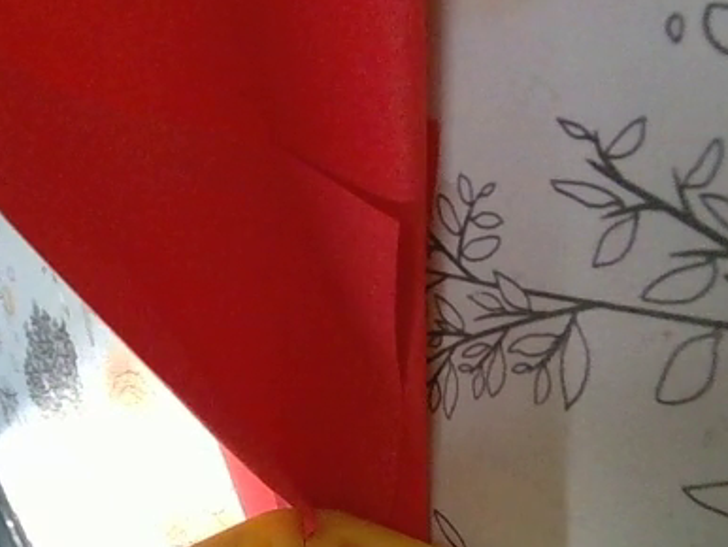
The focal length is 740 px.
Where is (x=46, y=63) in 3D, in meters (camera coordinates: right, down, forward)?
(-0.033, -0.022, 0.074)

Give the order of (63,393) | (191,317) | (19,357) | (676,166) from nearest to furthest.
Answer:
(676,166) → (191,317) → (63,393) → (19,357)

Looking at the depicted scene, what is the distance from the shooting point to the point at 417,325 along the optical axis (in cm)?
7.6

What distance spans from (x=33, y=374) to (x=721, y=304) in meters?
0.199

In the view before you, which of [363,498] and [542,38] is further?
[363,498]

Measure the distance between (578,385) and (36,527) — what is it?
23.9cm

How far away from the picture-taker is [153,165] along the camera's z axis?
7.8 centimetres

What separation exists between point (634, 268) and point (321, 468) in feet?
0.143

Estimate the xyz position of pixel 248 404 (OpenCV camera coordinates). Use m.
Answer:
(-0.014, 0.015, 0.085)

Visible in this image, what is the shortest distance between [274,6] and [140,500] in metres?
0.121

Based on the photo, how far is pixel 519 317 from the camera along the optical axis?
0.223 feet

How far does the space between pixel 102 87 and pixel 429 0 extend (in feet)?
0.114

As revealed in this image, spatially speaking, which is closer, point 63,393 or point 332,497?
point 332,497

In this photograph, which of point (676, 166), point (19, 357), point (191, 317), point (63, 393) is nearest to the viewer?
point (676, 166)

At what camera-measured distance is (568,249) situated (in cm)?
6.3

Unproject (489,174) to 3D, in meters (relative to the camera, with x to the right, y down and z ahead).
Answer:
(0.011, -0.009, 0.067)

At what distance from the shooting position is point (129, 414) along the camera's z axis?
0.497 feet

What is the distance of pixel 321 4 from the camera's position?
69 millimetres

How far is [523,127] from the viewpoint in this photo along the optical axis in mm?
64

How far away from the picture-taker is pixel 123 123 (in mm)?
76

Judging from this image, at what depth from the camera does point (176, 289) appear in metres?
0.081

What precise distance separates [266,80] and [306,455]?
0.042m

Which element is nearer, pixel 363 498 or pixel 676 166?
pixel 676 166
